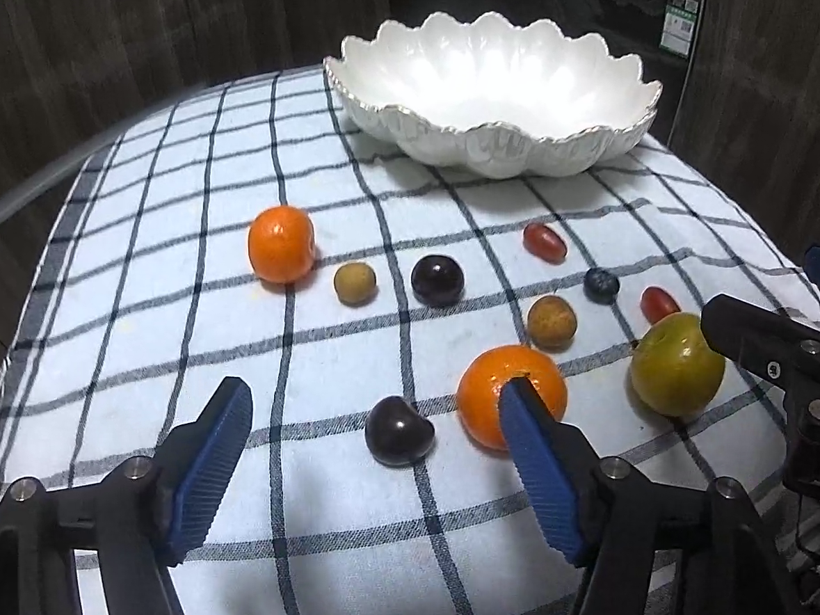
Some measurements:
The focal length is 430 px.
[request] Judging by the image, how wide do you think the orange fruit @ 281,236 is?
(A) 2.0 cm
(B) 3.7 cm
(C) 1.1 cm
(D) 6.8 cm
[reply] B
[request] Figure out whether the white scalloped bowl or the orange fruit @ 281,236 is nearer the camera.
(A) the white scalloped bowl
(B) the orange fruit
[reply] B
